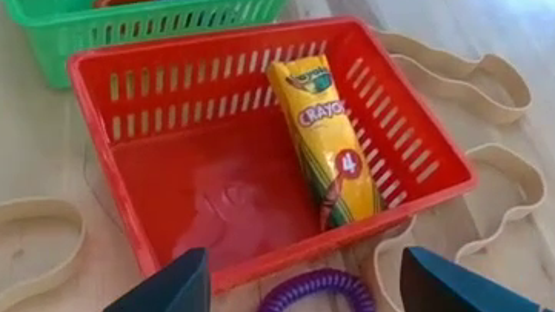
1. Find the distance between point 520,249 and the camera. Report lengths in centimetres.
Approx. 28.0 cm.
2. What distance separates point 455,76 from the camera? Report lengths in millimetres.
Approx. 355 mm.
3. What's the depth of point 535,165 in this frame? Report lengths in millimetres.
Approx. 326 mm.
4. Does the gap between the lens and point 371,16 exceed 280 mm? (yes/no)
Yes.
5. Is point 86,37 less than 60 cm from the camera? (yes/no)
Yes.
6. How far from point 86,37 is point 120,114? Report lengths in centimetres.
Approx. 3.8 cm.
